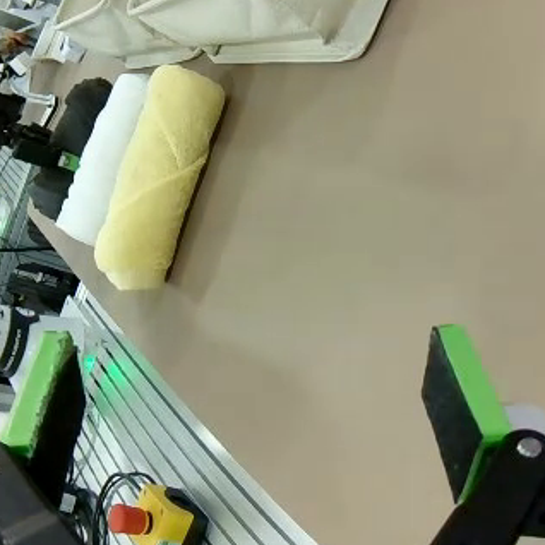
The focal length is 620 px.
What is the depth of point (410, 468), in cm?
31.8
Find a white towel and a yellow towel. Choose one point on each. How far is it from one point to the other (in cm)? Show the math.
White towel: at (84, 208), depth ≈ 69.7 cm
Yellow towel: at (168, 148), depth ≈ 59.1 cm
Offset across the image ≈ 13.1 cm
Depth offset = 69.7 − 59.1 = 10.6 cm
Straight-line distance = √(offset across the image² + depth offset²) = √(13.1² + 10.6²) = 16.9 cm
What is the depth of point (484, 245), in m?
0.33
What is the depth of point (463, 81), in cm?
38.7
